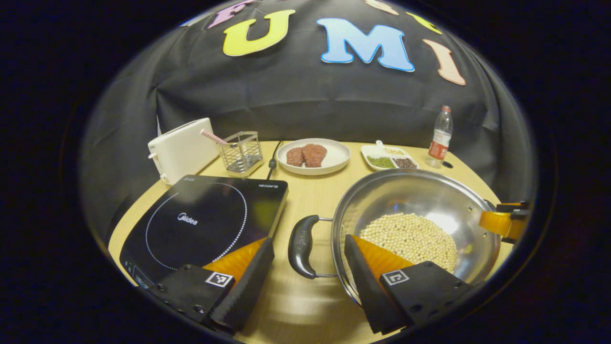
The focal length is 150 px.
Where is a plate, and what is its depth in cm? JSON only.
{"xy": [336, 159], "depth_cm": 42.5}
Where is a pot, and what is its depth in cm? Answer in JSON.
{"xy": [397, 190], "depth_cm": 22.7}
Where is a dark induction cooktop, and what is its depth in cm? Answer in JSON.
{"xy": [215, 213], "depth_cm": 19.8}
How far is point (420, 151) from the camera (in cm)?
45.7
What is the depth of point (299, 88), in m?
0.457
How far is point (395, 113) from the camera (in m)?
0.439
